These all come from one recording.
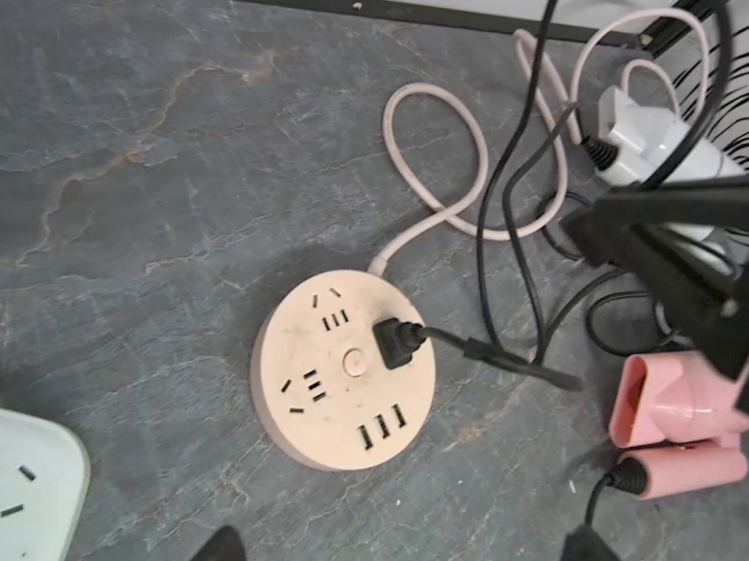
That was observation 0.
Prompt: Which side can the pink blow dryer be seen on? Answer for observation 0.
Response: right

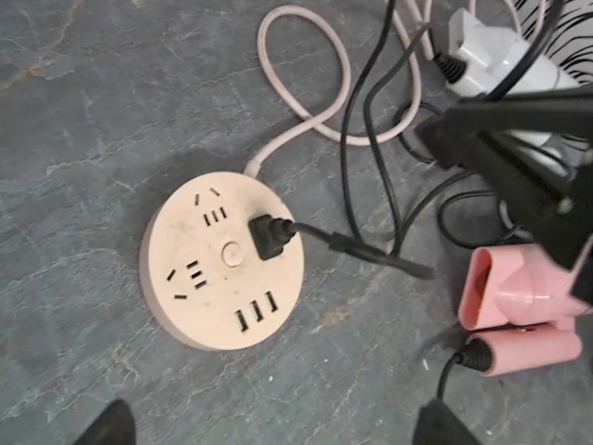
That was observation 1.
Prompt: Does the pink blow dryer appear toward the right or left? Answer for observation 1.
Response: right

